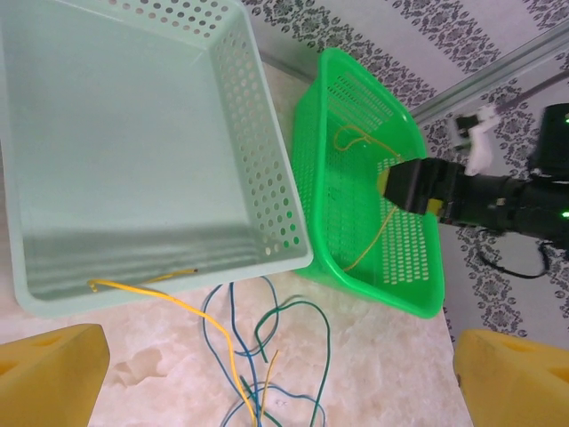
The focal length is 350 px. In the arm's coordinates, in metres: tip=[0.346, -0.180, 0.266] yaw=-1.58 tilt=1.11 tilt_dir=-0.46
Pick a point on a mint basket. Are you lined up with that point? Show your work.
Mint basket: pixel (133, 133)
Where the gripper would land if it went straight down: (59, 375)
Offset right in the picture ≈ 0.006 m
Offset up in the picture ≈ 0.232 m
Picture right, in the arm's axes = (cos(yaw), sin(yaw)) = (cos(-1.58), sin(-1.58)) = (-0.009, -1.000)
Picture up, in the arm's axes = (-sin(yaw), cos(yaw)) = (1.000, -0.009)
Move = offset right × picture right + offset up × picture up = 0.006 × (-0.009, -1.000) + 0.232 × (1.000, -0.009) = (0.232, -0.008) m
New position = tip + move = (0.346, -0.180) + (0.232, -0.008) = (0.578, -0.188) m
Distance to move = √(0.232² + (-0.008)²) = 0.232 m
Lined up (within 0.02 m)? 0.232 ≥ 0.02, so no
